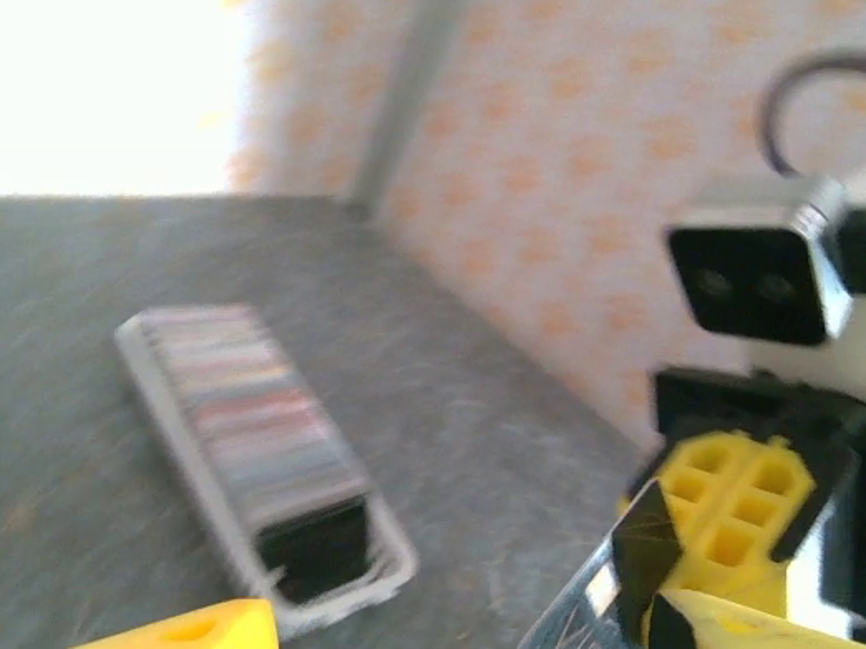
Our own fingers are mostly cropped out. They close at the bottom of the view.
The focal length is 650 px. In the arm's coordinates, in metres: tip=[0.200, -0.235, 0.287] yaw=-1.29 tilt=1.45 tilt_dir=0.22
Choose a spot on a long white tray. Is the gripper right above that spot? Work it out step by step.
Long white tray: at (349, 601)
Going straight down, the gripper lands: below the picture
Error right in the picture ≈ 0.041 m
Error up in the picture ≈ 0.184 m
Picture right, in the arm's axes = (cos(yaw), sin(yaw)) = (cos(-1.29), sin(-1.29)) = (0.277, -0.961)
Picture up, in the arm's axes = (-sin(yaw), cos(yaw)) = (0.961, 0.277)
Move = error right · picture right + error up · picture up = 0.041 · (0.277, -0.961) + 0.184 · (0.961, 0.277) = (0.188, 0.012) m
Goal = tip + move = (0.200, -0.235) + (0.188, 0.012) = (0.388, -0.223) m
Distance to move = √(0.188² + 0.012²) = 0.188 m
Lined up (within 0.02 m)? 0.188 ≥ 0.02, so no
